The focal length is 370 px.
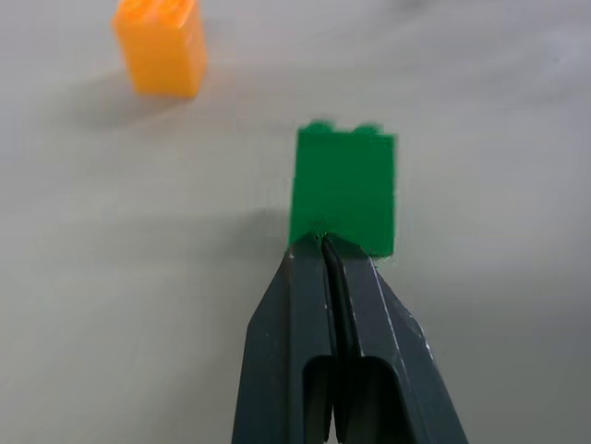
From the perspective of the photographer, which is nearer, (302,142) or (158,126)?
(302,142)

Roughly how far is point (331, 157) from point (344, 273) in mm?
47

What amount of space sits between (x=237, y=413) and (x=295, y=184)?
0.068 m

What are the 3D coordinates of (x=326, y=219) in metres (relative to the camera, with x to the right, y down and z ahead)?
(0.009, -0.001, 0.106)

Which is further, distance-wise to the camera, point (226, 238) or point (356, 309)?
point (226, 238)

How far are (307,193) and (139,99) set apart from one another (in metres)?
0.126

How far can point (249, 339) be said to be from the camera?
0.206 ft

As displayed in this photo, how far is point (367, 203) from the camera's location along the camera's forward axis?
106 mm

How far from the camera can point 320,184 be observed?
0.353ft

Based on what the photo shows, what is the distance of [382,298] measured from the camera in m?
0.067

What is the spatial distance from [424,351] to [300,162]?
6.6cm

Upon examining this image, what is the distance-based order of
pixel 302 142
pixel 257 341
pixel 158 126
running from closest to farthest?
pixel 257 341, pixel 302 142, pixel 158 126

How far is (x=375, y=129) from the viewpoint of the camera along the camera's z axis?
11.1cm

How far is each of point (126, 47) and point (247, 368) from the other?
0.165 m

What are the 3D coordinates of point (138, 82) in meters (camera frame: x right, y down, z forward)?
(-0.078, -0.070, 0.181)

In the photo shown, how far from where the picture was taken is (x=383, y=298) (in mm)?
67

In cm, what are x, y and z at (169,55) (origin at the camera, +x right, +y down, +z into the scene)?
(-5.8, -7.8, 16.7)

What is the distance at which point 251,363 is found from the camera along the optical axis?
0.195 feet

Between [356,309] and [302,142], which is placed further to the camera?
[302,142]

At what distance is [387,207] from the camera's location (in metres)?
0.106

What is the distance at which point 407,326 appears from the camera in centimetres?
6.4

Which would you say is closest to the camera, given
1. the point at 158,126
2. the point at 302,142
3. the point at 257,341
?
the point at 257,341
